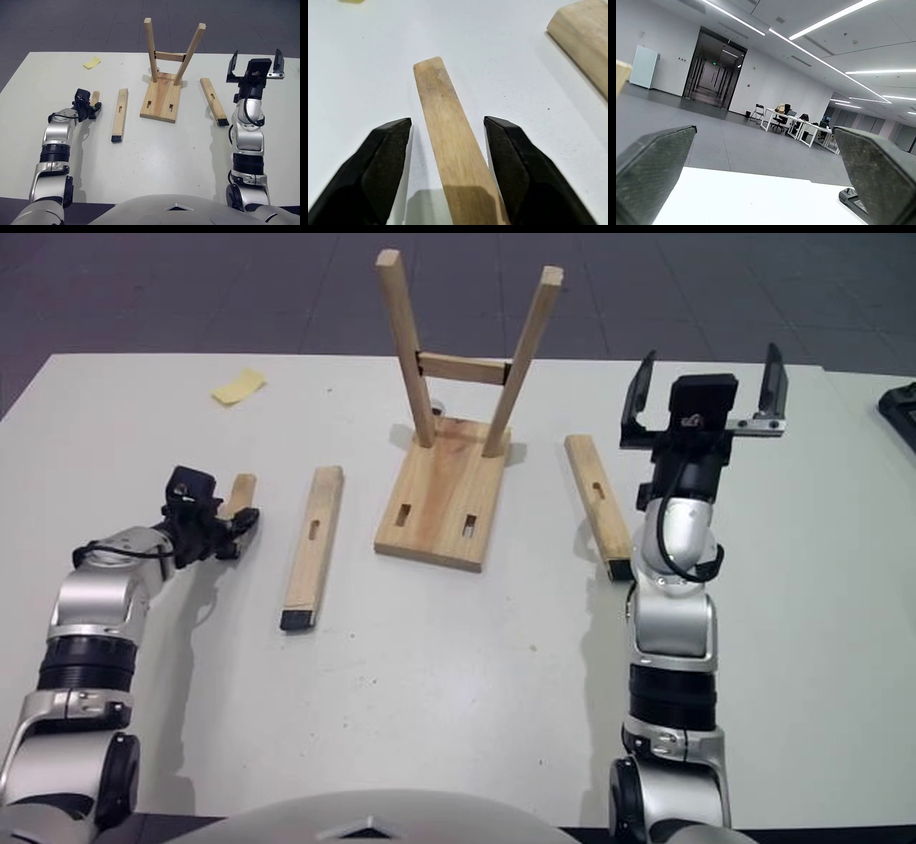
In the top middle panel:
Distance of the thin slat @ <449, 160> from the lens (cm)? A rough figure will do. 8
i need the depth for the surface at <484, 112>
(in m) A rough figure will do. 0.11
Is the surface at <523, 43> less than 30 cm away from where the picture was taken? yes
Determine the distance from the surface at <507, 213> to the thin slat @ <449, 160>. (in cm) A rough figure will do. 4
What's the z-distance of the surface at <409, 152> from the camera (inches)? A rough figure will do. 4
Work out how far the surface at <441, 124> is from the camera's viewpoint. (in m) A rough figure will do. 0.09
